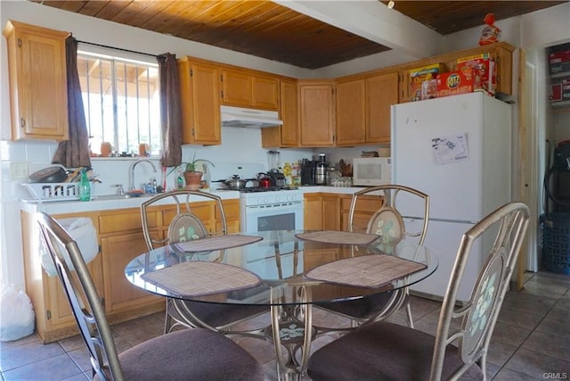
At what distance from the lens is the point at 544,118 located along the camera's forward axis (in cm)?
422

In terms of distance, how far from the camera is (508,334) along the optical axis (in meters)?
2.49

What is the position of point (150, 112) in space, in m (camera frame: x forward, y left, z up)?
(3.62, 1.27, 0.74)

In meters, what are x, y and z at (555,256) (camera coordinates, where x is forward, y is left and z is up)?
(3.92, -2.78, -0.68)

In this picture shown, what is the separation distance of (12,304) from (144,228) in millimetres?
1296

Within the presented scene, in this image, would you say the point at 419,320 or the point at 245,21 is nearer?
the point at 419,320

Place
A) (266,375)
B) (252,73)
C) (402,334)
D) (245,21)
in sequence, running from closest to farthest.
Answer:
(402,334), (266,375), (245,21), (252,73)

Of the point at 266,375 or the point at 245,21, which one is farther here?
the point at 245,21

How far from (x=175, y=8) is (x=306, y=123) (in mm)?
1932

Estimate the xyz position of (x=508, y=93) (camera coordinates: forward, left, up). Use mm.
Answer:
(3334, -1953, 850)

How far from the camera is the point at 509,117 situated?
3.37m

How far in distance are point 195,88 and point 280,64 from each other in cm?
150

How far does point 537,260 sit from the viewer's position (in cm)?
400

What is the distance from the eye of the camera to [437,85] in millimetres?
3219

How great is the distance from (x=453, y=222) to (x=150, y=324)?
241 centimetres

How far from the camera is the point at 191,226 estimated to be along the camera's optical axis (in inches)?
89.4

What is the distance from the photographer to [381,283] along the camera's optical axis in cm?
128

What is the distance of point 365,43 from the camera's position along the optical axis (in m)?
3.97

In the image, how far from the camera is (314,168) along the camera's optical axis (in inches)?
182

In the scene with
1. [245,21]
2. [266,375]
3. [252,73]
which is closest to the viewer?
[266,375]

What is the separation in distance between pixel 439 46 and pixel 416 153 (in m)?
1.38

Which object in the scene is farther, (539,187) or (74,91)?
(539,187)

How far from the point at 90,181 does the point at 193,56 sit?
5.22 ft
